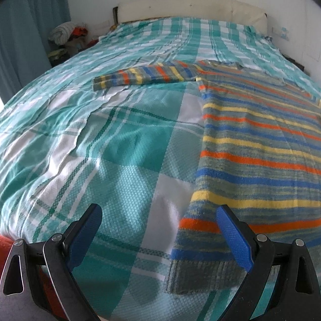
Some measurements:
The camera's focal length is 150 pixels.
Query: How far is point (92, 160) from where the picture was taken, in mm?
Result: 164 mm
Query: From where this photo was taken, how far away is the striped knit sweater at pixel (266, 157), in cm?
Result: 15.7 cm
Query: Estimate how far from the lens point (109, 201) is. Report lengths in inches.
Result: 5.4 in
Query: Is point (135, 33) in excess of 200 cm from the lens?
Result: No
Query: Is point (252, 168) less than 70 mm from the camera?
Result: No
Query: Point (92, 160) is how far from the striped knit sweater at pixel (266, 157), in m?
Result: 0.211 m
